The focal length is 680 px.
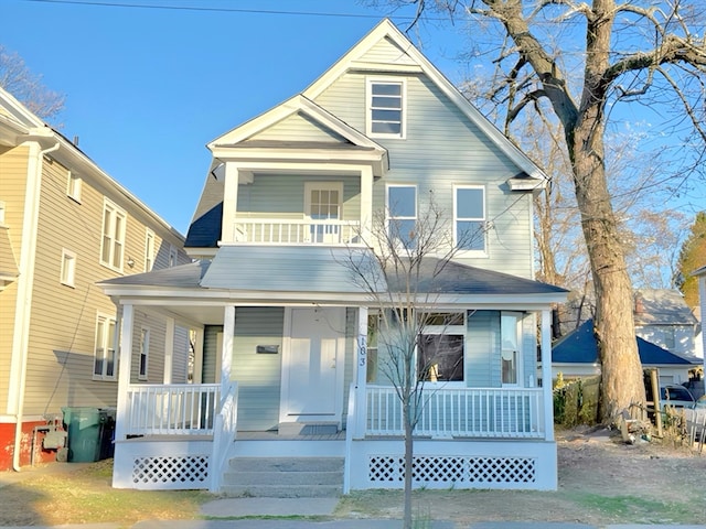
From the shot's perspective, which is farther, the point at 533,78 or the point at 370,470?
the point at 533,78

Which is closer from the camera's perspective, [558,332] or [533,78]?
[533,78]

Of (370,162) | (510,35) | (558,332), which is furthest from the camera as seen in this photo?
(558,332)

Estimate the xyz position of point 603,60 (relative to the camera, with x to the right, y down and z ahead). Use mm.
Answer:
(5727, -4670, 15625)

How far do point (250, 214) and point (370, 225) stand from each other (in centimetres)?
267

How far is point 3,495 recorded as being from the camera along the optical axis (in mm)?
10000

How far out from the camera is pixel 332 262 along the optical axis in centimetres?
1224

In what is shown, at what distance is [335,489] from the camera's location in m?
10.4

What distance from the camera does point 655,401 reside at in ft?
51.5

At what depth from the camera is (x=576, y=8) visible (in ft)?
49.3

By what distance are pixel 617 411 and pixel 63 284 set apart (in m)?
12.6

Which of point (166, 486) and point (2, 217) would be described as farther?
point (2, 217)

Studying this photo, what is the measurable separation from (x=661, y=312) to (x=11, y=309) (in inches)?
1632

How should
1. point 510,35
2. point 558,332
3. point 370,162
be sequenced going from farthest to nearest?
1. point 558,332
2. point 510,35
3. point 370,162

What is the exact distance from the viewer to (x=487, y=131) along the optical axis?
14562 mm

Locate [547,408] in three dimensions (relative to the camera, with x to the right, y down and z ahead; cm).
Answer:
(317, 234, 1114)

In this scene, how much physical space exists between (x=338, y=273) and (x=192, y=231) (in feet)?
15.1

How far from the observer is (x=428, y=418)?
39.2 feet

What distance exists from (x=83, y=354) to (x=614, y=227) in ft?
42.2

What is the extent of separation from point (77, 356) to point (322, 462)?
296 inches

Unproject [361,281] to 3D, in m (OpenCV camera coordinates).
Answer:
(0.14, 0.29, 11.59)

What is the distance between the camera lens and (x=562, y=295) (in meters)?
11.3

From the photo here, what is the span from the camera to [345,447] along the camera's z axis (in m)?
10.8
